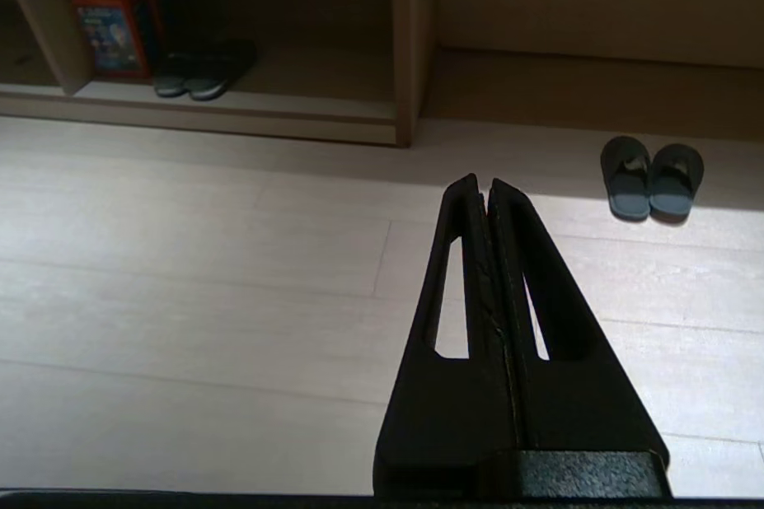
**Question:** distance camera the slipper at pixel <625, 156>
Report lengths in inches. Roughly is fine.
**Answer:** The camera is 47 inches from the slipper at pixel <625, 156>.

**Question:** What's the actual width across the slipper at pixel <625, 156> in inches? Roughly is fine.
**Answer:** 4 inches or so.

